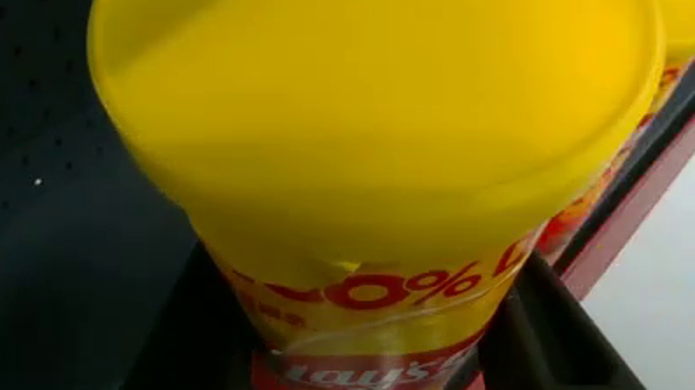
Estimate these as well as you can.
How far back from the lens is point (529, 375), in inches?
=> 3.3 in
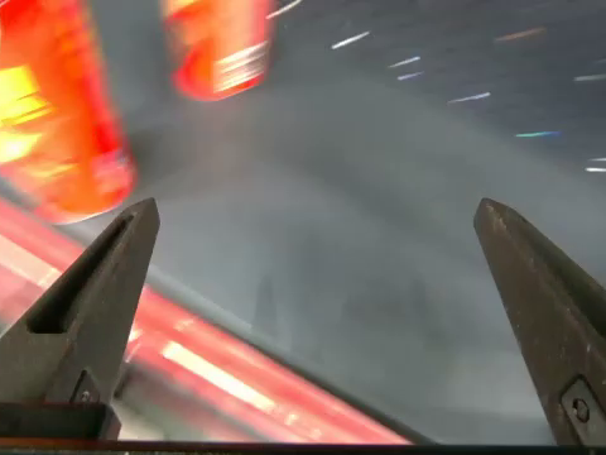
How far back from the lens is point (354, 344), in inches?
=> 11.6 in
